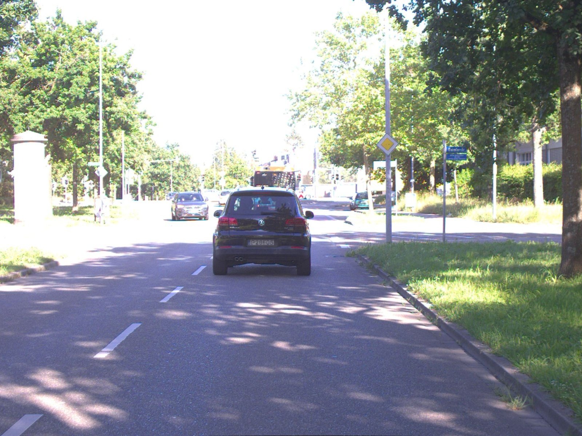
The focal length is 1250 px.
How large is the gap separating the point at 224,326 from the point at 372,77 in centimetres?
4817

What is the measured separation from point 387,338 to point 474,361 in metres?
1.90

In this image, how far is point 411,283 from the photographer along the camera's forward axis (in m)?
20.2

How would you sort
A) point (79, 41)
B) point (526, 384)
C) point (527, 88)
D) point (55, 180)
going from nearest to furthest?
point (526, 384) < point (527, 88) < point (55, 180) < point (79, 41)

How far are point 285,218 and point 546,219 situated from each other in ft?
102

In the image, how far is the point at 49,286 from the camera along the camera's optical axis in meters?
21.8

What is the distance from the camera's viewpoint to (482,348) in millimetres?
11917

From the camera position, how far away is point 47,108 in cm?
6117

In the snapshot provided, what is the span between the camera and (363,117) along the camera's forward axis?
198 feet

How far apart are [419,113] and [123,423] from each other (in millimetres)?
55537

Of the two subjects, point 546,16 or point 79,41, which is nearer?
point 546,16

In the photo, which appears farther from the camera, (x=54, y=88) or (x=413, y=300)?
(x=54, y=88)

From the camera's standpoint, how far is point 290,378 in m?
10.4

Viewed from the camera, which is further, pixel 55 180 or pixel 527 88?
pixel 55 180

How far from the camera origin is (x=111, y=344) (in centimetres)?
1270

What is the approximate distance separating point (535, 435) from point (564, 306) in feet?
22.8

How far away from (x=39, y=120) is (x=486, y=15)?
4750 centimetres

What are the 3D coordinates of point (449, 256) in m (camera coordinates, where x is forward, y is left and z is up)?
(25.51, -3.25, -0.78)

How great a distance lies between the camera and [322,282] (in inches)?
854

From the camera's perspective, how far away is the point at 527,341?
11.6 metres

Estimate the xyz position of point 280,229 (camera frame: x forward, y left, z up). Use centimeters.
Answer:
(2226, 18, -21)

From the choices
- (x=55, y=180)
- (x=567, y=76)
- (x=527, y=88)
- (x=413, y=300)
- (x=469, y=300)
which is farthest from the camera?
(x=55, y=180)

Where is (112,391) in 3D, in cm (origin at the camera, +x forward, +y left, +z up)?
(970, 139, -134)
